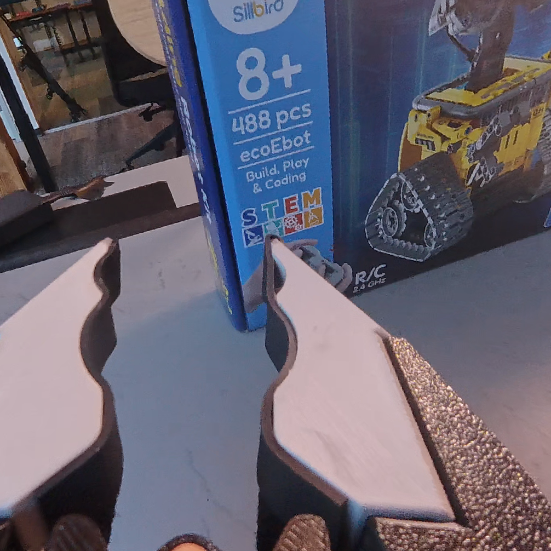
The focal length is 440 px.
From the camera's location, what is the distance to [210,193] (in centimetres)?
23.6

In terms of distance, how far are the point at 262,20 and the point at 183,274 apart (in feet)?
0.672

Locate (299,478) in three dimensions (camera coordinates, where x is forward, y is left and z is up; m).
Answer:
(0.070, -0.003, -0.032)

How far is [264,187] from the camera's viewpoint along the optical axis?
23.8cm

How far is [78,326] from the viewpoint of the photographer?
3.55 inches

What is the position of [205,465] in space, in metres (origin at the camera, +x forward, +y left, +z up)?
(0.217, 0.038, -0.097)

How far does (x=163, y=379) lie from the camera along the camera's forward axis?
265 millimetres

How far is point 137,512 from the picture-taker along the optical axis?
198mm

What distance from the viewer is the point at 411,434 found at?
0.256ft

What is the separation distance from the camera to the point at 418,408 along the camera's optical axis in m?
0.084

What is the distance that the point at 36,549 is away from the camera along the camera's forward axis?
58 millimetres

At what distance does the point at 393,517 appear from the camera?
0.213ft

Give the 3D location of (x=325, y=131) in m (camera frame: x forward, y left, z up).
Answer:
(0.236, -0.022, 0.073)
